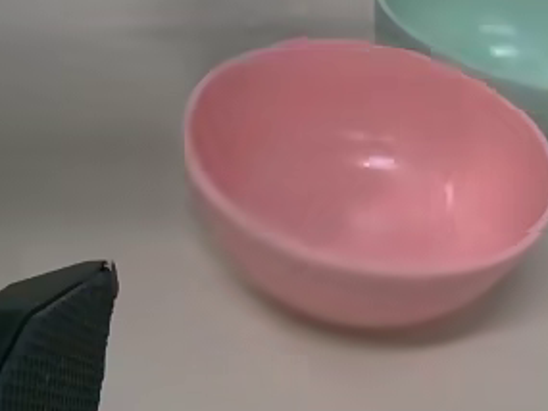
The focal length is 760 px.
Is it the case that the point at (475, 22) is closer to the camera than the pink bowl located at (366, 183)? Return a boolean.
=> False
